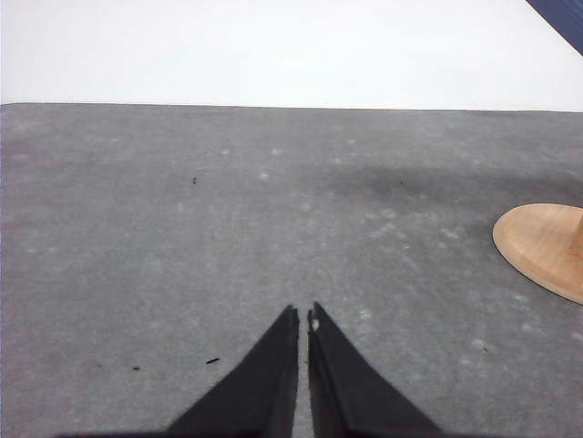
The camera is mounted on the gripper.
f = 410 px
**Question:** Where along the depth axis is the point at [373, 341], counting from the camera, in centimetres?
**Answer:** It's 27.5 centimetres away.

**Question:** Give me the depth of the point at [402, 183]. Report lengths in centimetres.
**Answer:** About 48.2 centimetres.

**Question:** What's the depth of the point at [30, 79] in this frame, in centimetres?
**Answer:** Looks like 64.1 centimetres.

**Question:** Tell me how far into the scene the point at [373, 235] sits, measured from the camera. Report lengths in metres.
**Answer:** I'd estimate 0.384 metres.

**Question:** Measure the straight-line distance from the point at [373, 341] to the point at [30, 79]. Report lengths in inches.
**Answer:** That's roughly 26.1 inches.

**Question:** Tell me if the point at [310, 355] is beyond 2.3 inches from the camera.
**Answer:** Yep.

